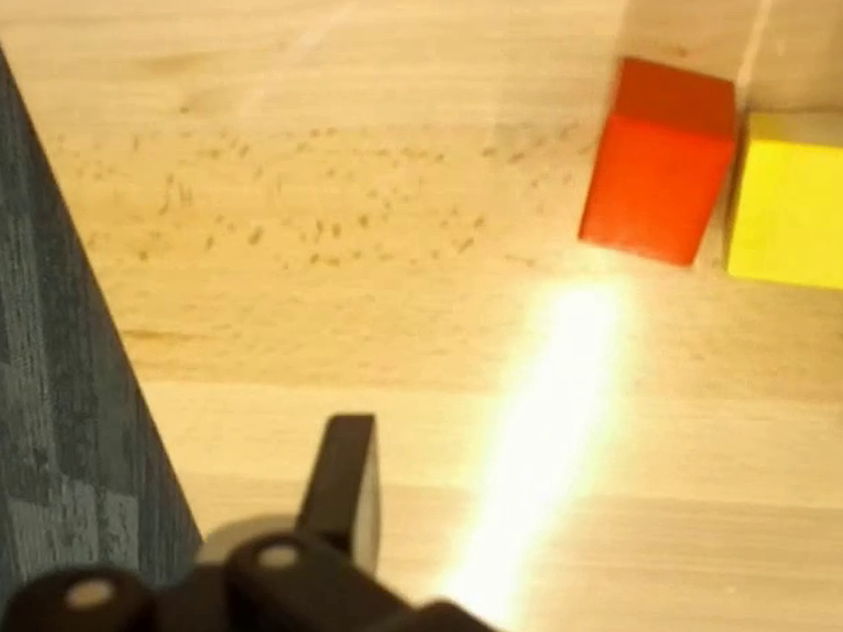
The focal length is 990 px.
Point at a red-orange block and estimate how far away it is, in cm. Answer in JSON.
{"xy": [669, 137], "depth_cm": 20.6}
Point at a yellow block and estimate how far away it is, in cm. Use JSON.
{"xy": [842, 171], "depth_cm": 20.5}
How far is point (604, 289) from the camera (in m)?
0.27
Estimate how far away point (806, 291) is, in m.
0.26
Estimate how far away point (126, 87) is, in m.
0.26
